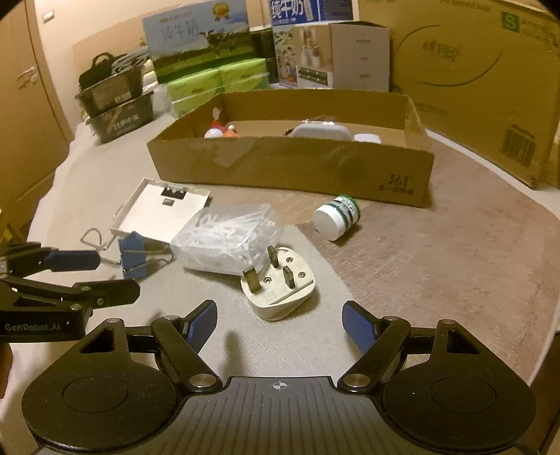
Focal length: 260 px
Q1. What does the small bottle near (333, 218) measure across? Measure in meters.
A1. 0.028 meters

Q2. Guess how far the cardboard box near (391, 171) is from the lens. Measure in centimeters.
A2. 22.5 centimeters

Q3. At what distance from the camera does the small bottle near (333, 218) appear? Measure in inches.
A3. 8.2 inches

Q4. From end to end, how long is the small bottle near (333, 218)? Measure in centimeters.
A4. 4.2 centimeters

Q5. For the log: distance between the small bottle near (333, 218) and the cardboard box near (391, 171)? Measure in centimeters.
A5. 8.0 centimeters

